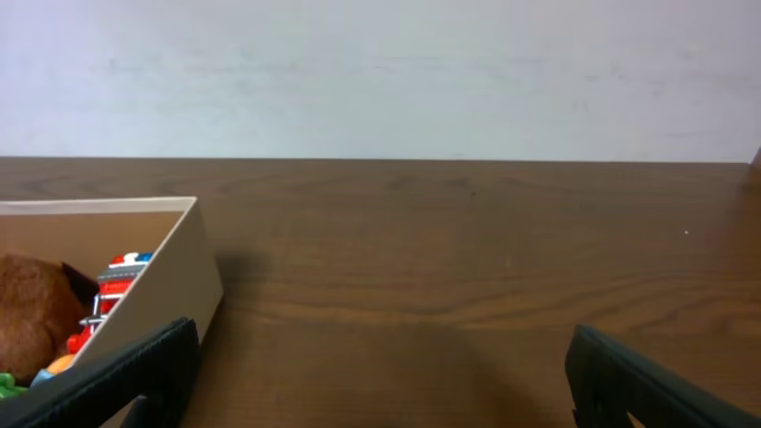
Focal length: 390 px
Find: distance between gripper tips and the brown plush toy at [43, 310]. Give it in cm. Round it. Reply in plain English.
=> Right now, the brown plush toy at [43, 310] is 28 cm from the gripper tips.
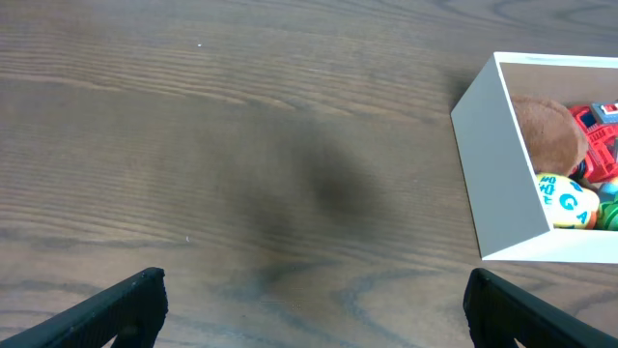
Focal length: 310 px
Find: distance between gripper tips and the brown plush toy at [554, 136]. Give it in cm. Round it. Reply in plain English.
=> Right now, the brown plush toy at [554, 136] is 31 cm from the gripper tips.
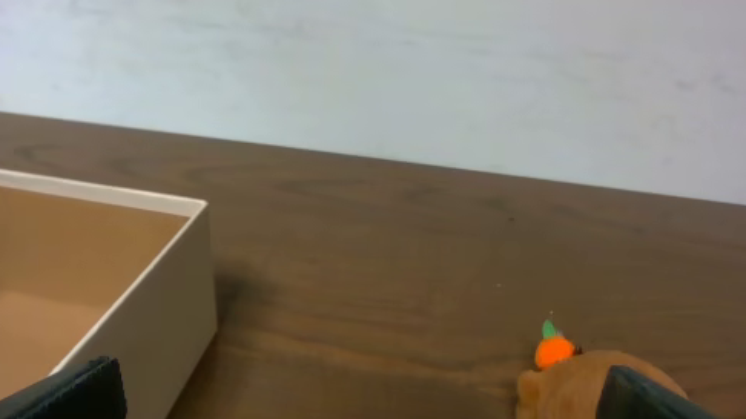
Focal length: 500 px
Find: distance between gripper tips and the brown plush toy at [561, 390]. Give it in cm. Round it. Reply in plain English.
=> Right now, the brown plush toy at [561, 390] is 18 cm from the gripper tips.
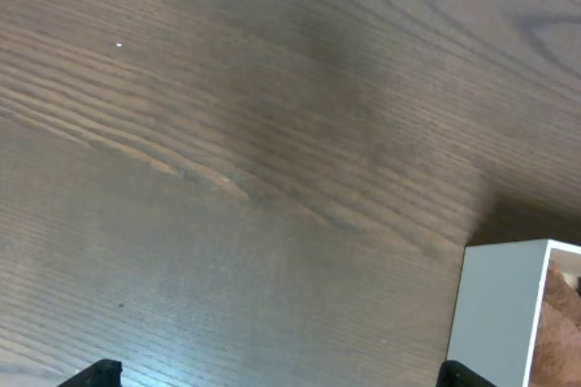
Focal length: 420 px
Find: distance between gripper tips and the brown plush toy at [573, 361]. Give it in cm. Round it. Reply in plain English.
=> Right now, the brown plush toy at [573, 361] is 29 cm from the gripper tips.
